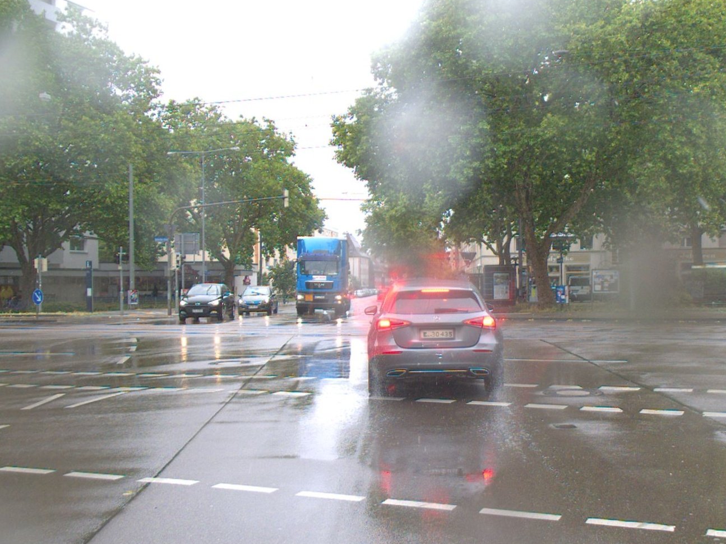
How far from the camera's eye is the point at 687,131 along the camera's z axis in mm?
40669

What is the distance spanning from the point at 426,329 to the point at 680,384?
3.88 m

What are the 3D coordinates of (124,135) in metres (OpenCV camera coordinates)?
(-15.71, -8.53, 60.73)

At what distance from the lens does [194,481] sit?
6956 mm

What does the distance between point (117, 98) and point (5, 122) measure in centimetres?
1011

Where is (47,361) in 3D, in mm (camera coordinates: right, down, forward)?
(-12902, 3498, 37795)

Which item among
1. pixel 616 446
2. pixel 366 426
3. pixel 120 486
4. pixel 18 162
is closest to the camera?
pixel 120 486

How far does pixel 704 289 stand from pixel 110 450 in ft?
182

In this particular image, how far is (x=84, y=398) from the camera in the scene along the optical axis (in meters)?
12.5

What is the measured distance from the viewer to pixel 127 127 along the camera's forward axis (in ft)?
204

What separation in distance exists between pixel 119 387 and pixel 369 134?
1318 inches

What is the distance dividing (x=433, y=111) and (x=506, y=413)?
33.2 metres

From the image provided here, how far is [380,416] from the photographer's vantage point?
10.5m

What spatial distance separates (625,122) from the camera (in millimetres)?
43367

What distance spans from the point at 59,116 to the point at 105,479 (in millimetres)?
59293

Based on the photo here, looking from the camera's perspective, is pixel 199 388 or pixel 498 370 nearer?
pixel 498 370

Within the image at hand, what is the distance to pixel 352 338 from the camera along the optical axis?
11.0 metres

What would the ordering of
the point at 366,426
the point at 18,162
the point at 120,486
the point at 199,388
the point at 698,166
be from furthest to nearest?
the point at 18,162 → the point at 698,166 → the point at 199,388 → the point at 366,426 → the point at 120,486

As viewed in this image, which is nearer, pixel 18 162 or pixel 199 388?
pixel 199 388

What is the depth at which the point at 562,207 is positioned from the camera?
183ft

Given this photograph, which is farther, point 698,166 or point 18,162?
point 18,162

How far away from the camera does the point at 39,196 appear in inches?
2455

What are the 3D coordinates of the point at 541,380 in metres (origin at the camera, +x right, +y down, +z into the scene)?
(2.18, 1.26, 10.91)
